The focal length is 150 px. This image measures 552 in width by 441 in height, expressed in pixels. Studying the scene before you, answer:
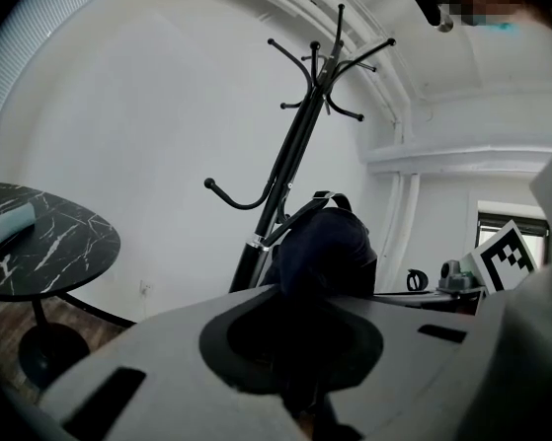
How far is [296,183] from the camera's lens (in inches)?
41.51

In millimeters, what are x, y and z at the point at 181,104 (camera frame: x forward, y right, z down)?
(634, -553, -654)

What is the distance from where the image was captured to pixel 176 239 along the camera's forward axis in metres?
0.757

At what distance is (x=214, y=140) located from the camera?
30.11 inches

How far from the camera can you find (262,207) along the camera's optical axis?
956 millimetres

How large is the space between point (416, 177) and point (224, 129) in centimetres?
174.4

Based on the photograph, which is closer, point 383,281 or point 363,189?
point 383,281

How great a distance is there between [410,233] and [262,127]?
1532mm

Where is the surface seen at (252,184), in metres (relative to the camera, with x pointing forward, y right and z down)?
(0.905, -0.149, -0.220)

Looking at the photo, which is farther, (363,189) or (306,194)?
(363,189)

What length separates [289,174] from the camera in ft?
0.890

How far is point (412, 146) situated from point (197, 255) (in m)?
1.865

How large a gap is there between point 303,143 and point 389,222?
1424 millimetres

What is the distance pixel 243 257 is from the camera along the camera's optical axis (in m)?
0.282

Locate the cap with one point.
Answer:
(324, 242)

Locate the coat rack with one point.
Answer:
(294, 158)

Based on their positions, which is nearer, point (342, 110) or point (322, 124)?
point (342, 110)

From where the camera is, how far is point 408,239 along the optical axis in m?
1.064

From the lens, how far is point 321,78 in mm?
273
